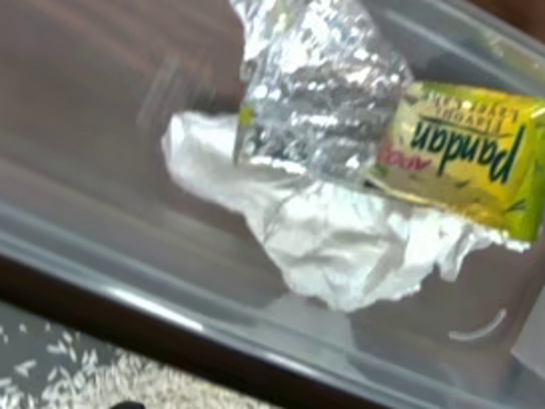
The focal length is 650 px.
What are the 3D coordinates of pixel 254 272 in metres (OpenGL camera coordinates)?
(-0.007, -0.031, -0.306)

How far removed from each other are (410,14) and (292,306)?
0.477ft

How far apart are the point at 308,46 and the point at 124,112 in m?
0.094

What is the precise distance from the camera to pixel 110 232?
12.08 inches

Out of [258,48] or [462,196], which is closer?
[462,196]

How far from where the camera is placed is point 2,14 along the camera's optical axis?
297mm

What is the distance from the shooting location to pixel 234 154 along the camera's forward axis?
0.863 feet

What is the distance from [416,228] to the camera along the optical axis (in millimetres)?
256

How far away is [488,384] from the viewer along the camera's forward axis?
312 millimetres

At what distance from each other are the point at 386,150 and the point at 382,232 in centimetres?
4.5

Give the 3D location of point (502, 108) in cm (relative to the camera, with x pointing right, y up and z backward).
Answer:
(9.0, 3.8, -24.4)

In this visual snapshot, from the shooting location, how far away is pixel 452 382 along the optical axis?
0.313 meters

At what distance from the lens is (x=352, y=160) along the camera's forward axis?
253mm

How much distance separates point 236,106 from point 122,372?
0.131 metres

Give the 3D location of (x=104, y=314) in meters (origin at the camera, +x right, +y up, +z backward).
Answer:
(-0.074, -0.050, -0.310)

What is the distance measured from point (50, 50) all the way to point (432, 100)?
16.6 cm

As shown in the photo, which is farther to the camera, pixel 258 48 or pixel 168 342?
pixel 168 342

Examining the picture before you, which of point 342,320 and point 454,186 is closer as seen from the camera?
point 454,186

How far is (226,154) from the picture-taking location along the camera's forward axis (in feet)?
0.930

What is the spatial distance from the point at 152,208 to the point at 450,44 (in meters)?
0.152

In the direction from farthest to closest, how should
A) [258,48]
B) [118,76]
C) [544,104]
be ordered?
[118,76] > [258,48] > [544,104]

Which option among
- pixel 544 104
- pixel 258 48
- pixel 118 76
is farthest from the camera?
pixel 118 76

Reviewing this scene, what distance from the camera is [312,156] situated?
257 millimetres
